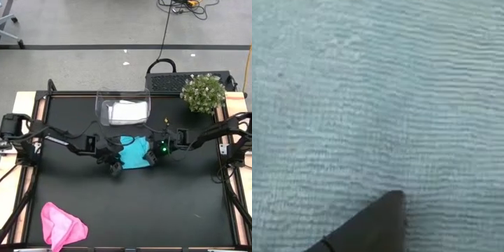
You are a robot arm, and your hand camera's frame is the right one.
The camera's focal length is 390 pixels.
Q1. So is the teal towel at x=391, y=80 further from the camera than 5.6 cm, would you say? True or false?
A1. True

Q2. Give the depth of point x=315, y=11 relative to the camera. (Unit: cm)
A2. 13.4 cm

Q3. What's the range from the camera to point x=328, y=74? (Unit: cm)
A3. 12.8 cm

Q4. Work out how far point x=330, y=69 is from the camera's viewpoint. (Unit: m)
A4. 0.129 m

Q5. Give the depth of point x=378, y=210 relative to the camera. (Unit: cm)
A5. 9.0 cm

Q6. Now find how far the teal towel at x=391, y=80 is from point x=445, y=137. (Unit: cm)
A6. 2.6 cm

